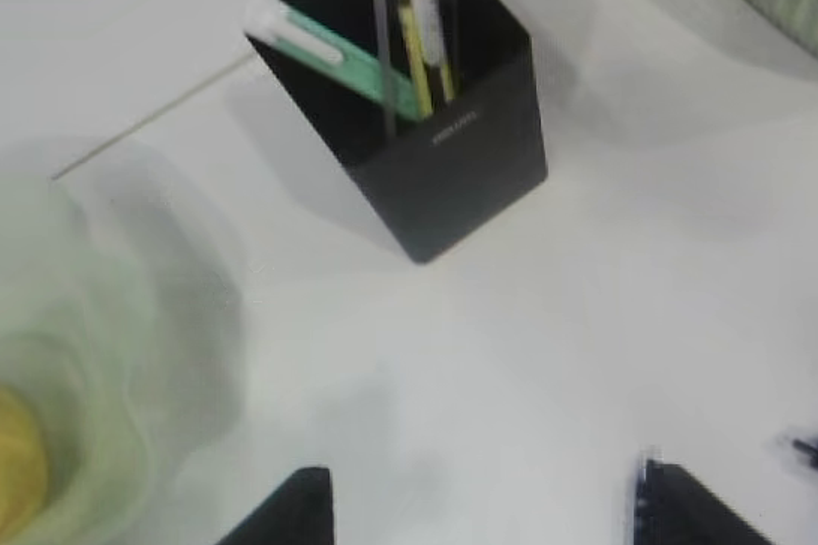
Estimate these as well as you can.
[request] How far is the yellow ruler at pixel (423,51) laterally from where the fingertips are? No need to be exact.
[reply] 1 inch left
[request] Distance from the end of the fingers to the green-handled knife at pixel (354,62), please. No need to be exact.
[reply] approx. 8 inches
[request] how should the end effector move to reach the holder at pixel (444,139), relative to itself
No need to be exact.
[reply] 1 inch left, then 2 inches up, then 6 inches forward
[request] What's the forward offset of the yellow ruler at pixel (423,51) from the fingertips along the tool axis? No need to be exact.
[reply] approx. 8 inches
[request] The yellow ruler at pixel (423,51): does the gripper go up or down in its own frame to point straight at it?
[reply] up
